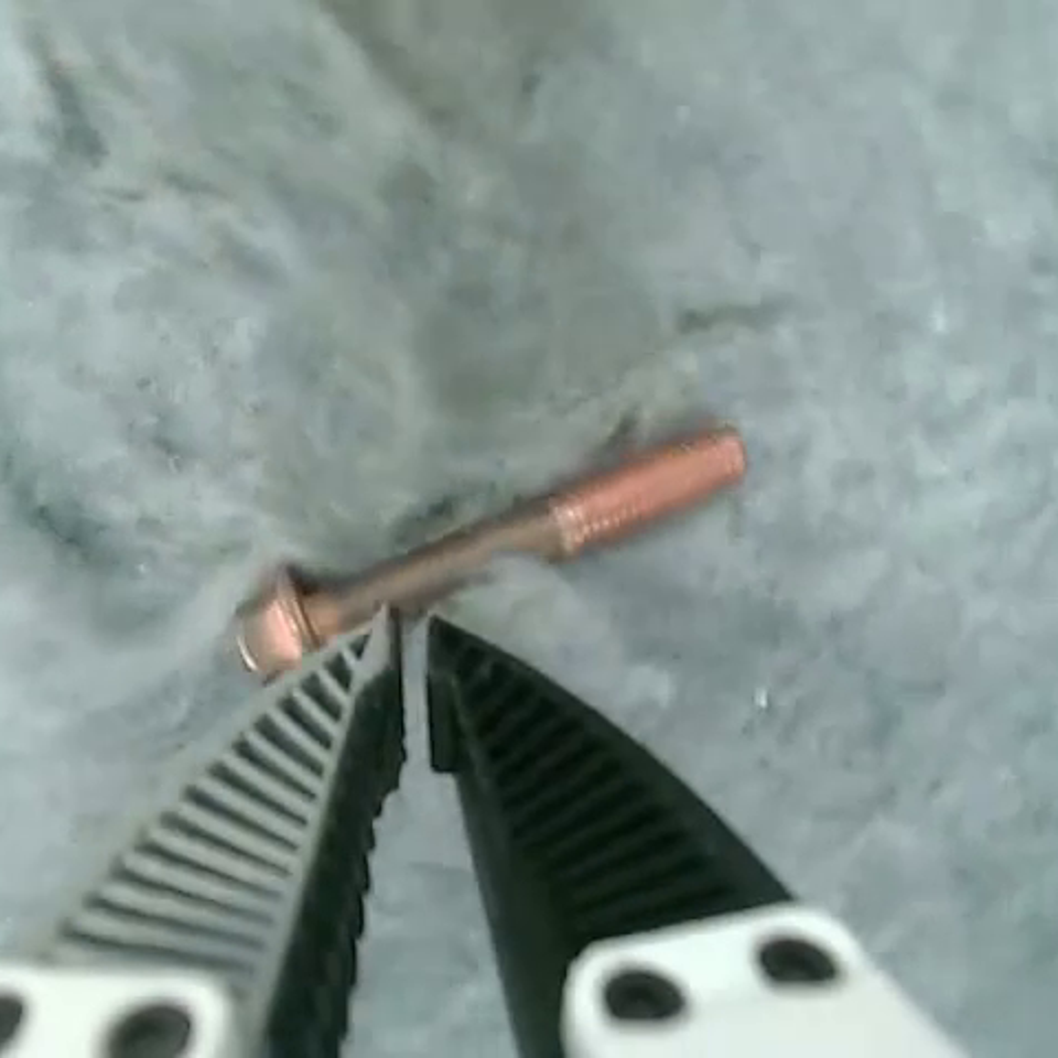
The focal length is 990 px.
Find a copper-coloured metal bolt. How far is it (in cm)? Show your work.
Location: (490, 541)
Edges: (236, 638), (740, 440)
Size in the image = √((740 - 236)² + (638 - 440)²) = 541 px
Actual size ≈ 7.9 cm
Depth = focal length · actual size / size in the image = 990 · 7.9 / 541 = 14.5 cm
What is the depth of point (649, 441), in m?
0.148
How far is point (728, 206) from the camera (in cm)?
14.5
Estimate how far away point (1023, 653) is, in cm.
15.1
